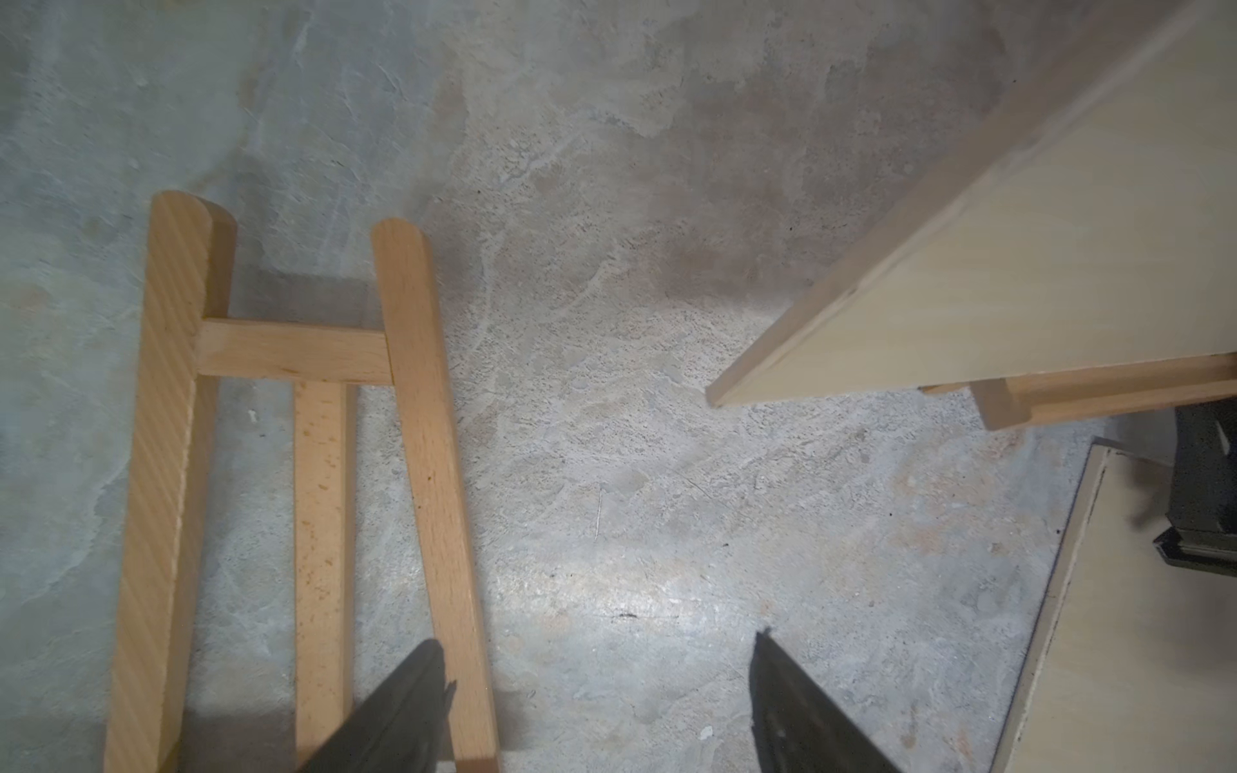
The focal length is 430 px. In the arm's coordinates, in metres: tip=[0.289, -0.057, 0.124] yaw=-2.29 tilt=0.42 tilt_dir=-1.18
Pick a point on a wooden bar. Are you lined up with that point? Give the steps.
Wooden bar: pixel (191, 243)
Going straight down, the gripper lands at: (555, 494)
Gap right in the image ~ -0.119 m
Gap up in the image ~ 0.096 m
Image right, in the arm's axes = (cos(yaw), sin(yaw)) = (cos(-2.29), sin(-2.29)) = (-0.659, -0.752)
Image up, in the arm's axes = (-sin(yaw), cos(yaw)) = (0.752, -0.659)
Move = gap right * image right + gap up * image up = -0.119 * (-0.659, -0.752) + 0.096 * (0.752, -0.659) = (0.151, 0.026) m
Target = tip + move = (0.289, -0.057) + (0.151, 0.026) = (0.440, -0.031) m
Length of the move = sqrt(0.151**2 + 0.026**2) = 0.153 m
Lined up (within 0.02 m)? 0.153 >= 0.02, so no
